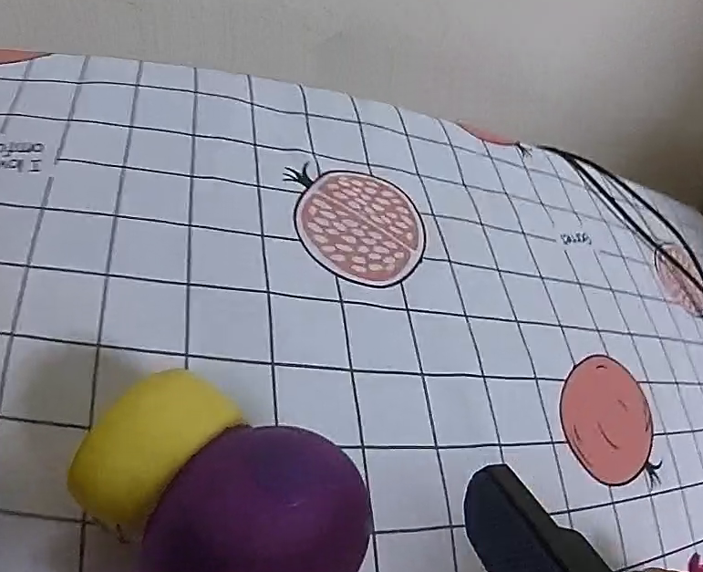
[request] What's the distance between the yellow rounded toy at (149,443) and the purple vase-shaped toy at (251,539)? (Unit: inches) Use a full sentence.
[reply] The purple vase-shaped toy at (251,539) lies at a distance from the yellow rounded toy at (149,443) of about 1.2 in.
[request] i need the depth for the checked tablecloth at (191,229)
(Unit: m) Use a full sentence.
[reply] The distance from the camera to the checked tablecloth at (191,229) is 0.210 m.
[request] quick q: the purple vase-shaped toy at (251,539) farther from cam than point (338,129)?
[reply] nope
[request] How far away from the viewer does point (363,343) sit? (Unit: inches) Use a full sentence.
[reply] In this image, the depth of point (363,343) is roughly 8.2 in.
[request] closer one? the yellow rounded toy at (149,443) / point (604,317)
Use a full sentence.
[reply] Looking at the yellow rounded toy at (149,443) and point (604,317), the camera sits closer to the yellow rounded toy at (149,443).
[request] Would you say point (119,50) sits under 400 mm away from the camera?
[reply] yep
